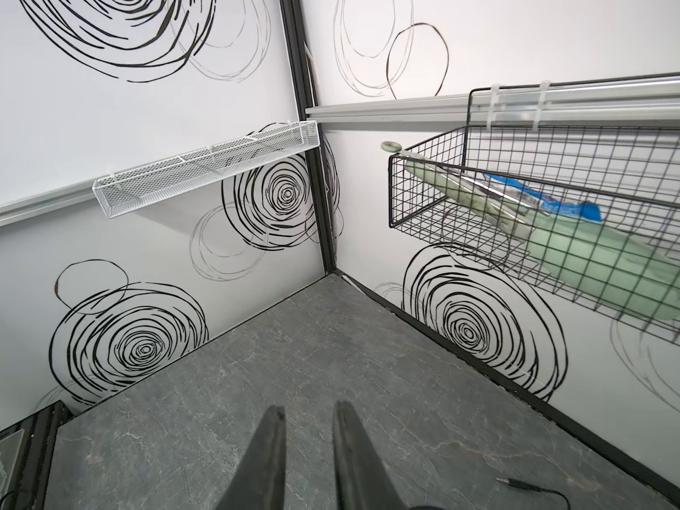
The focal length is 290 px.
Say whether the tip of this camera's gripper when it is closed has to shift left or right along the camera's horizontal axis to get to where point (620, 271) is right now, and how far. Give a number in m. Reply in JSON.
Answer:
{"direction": "right", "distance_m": 0.207}

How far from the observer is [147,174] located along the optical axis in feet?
1.632

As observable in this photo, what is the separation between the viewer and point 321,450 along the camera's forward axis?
45.3 cm

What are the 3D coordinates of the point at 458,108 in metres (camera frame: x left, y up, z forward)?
(-0.157, 0.187, 0.408)

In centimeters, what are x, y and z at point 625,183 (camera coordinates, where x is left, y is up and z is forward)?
(-28.5, 6.8, 32.4)

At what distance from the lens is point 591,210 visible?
0.864 ft

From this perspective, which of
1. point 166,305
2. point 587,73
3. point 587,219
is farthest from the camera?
point 166,305

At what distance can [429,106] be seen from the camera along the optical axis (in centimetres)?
43.4

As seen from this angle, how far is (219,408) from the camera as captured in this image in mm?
524

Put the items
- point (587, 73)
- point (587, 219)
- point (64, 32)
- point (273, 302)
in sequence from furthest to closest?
1. point (273, 302)
2. point (64, 32)
3. point (587, 73)
4. point (587, 219)

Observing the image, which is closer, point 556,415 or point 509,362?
point 556,415

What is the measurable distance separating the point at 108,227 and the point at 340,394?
55.3 cm

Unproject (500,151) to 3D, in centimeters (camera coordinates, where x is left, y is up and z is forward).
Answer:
(-20.3, 12.6, 39.4)

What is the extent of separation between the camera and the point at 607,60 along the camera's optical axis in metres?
0.317

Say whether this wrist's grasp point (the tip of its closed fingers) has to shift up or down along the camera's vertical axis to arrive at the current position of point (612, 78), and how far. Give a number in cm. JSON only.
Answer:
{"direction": "up", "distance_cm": 20.4}

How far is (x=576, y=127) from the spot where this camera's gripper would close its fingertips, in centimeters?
39.2

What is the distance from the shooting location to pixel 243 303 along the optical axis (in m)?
0.773

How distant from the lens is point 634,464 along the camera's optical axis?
1.434ft

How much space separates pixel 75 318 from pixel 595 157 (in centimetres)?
87.2

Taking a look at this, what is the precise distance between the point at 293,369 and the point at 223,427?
0.159 metres

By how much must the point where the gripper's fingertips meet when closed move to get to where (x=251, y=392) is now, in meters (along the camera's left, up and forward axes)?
(0.165, -0.203, 0.453)

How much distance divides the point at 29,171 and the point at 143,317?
13.42 inches

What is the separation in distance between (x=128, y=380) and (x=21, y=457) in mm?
203

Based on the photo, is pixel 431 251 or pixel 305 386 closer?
pixel 305 386

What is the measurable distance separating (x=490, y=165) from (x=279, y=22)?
53.6 centimetres

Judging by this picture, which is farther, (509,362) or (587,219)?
(509,362)

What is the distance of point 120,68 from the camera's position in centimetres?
46.6
